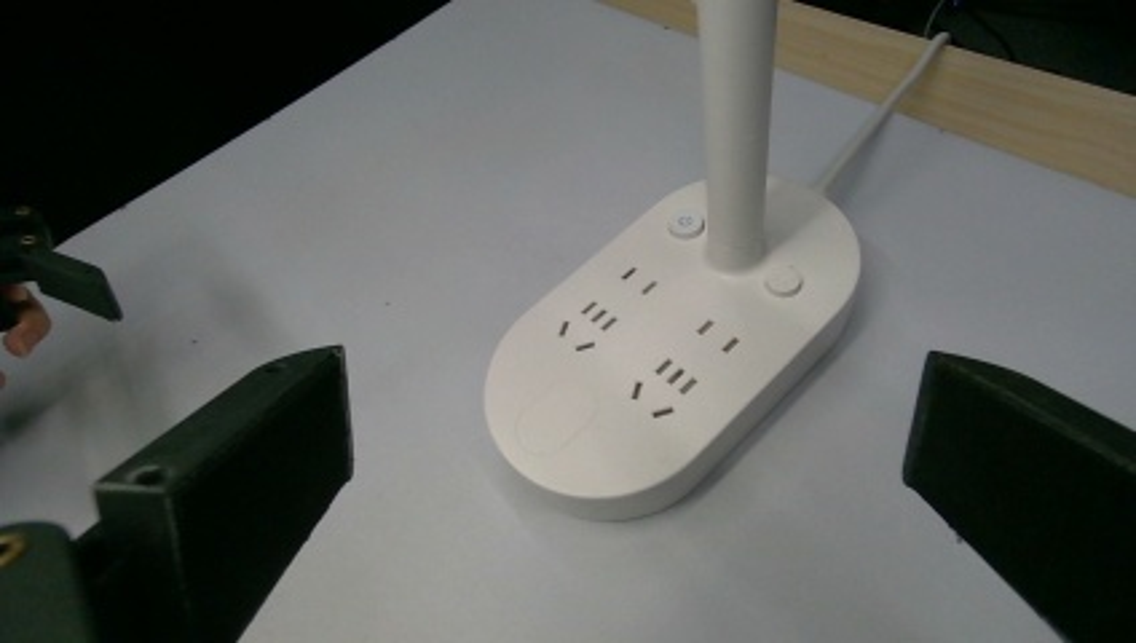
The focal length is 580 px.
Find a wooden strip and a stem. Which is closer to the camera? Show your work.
Wooden strip: at (1019, 100), depth ≈ 30.4 cm
Stem: at (735, 121), depth ≈ 18.6 cm
Comparison: 18.6 < 30.4
Answer: stem
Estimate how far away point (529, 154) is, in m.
0.367
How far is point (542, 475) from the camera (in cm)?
21.4
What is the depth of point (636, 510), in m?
0.216
